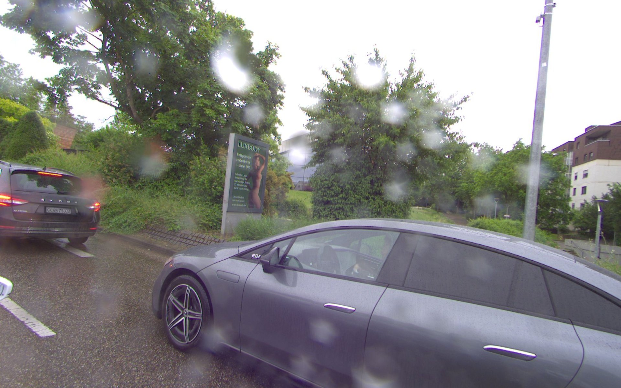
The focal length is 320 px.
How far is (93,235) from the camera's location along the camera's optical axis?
20.7 feet

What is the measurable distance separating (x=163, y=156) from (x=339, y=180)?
652 centimetres

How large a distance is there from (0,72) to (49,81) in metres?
37.8

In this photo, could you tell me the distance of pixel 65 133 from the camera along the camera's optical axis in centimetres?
5224

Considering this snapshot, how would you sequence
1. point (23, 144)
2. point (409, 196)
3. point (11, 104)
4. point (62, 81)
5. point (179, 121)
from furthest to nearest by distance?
point (11, 104)
point (23, 144)
point (62, 81)
point (179, 121)
point (409, 196)

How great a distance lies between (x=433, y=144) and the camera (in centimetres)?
763

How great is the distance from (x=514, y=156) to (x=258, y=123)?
3678cm

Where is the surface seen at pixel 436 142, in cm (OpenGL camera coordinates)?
(265, 124, -679)

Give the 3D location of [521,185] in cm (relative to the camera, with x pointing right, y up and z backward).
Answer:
(2361, 183, -3600)

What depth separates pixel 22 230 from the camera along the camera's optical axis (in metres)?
5.26

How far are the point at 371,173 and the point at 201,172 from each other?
5385mm

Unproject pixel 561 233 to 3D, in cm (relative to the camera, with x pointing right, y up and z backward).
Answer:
(4204, -500, -5371)

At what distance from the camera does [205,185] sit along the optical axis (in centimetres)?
951

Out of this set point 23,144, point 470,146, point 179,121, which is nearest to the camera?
point 470,146

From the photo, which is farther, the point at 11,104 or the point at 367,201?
the point at 11,104

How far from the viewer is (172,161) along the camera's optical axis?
1090 cm

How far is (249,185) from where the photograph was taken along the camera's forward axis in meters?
8.75

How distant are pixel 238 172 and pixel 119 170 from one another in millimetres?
5925

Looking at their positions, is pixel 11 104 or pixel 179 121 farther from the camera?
pixel 11 104

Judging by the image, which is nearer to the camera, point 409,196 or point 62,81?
point 409,196

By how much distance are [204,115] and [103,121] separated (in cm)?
742

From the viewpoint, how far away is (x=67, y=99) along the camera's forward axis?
14.2m

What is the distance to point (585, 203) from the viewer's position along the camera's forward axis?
166 ft
